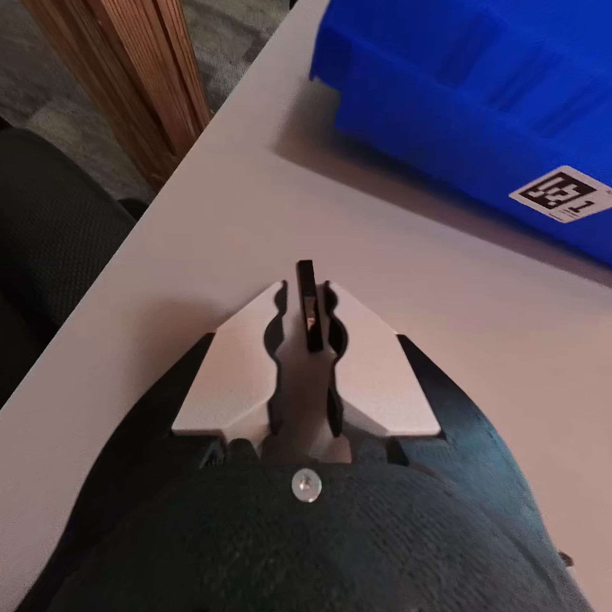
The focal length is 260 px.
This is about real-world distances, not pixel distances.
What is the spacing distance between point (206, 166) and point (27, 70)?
154.8 cm

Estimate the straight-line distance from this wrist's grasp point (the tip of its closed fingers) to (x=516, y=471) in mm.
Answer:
118

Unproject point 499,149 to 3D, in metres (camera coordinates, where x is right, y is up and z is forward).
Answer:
(0.090, 0.073, 0.120)

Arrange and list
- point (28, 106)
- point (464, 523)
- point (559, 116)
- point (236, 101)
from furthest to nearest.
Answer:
point (28, 106), point (236, 101), point (559, 116), point (464, 523)

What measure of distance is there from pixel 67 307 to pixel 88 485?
15.3 cm

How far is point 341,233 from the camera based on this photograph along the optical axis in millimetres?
169

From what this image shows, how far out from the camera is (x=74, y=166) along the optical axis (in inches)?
7.83

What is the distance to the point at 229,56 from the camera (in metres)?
1.12

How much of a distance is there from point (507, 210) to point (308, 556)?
0.20m

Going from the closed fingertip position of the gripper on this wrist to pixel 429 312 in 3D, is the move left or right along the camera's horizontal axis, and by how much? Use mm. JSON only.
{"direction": "right", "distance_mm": 78}

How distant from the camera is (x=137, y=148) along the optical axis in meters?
0.62

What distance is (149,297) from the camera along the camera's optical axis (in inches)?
5.81

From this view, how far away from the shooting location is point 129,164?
95.2 centimetres

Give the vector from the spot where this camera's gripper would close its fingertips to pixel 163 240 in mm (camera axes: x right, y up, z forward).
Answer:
(-87, 26, 3)

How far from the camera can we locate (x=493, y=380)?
15.6cm

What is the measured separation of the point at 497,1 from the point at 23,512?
0.27 m

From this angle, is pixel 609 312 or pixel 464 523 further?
pixel 609 312

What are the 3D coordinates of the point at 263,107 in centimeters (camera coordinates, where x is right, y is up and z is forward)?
(-3.0, 14.2, 18.4)

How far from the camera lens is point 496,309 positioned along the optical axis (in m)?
0.17

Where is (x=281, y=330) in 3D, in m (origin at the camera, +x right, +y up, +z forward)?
(-0.010, -0.010, 0.108)

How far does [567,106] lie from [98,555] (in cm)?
18.2

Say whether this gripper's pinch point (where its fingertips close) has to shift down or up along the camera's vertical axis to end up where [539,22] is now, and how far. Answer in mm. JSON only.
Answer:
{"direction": "up", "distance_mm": 74}

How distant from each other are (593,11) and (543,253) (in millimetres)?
143

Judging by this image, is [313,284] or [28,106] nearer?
[313,284]

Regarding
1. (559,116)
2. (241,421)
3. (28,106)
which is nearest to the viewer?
(241,421)

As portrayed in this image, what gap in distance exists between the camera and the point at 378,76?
0.11 metres
